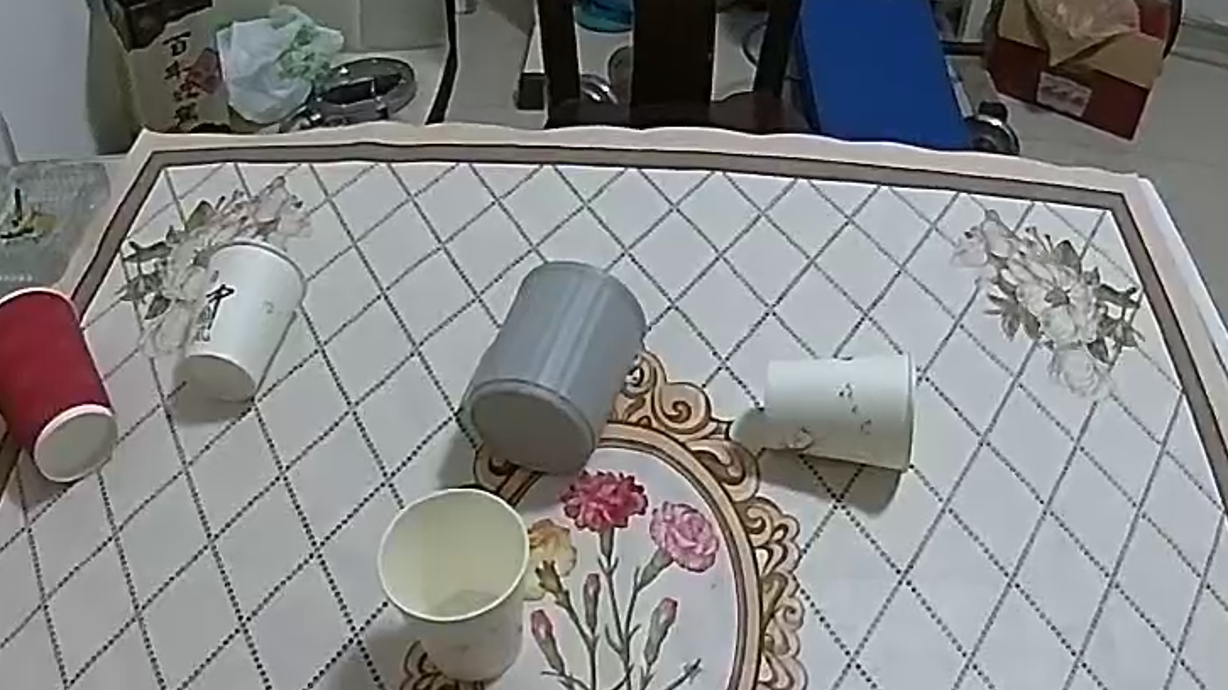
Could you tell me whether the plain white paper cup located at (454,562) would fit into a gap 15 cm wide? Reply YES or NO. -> YES
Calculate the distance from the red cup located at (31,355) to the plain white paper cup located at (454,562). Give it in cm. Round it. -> 32
